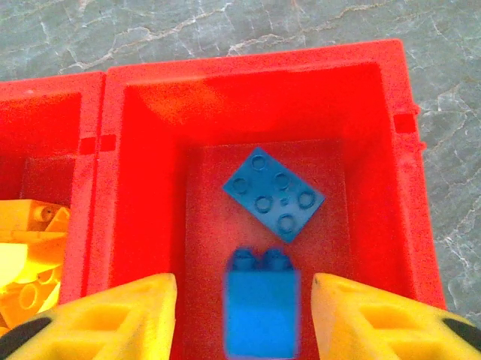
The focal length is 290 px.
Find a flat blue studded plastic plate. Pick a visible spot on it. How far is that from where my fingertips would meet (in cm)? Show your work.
Where the fingertips would meet: pixel (244, 287), depth: about 9.3 cm
Flat blue studded plastic plate: pixel (273, 193), depth: about 15.2 cm
Ahead = object depth - fingertip depth = 15.2 - 9.3 = 5.9 cm
Right of the fingertips: about 1.5 cm
Down from the fingertips: about -2.7 cm
Straight-line distance = sqrt(ahead^2 + right^2 + down^2) = sqrt(5.9^2 + 1.5^2 + (-2.7)^2) = 6.7 cm
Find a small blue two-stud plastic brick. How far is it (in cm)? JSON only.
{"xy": [261, 315], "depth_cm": 13.0}
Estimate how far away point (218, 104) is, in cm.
13.7
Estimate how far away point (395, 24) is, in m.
0.196
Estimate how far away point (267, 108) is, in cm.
14.1
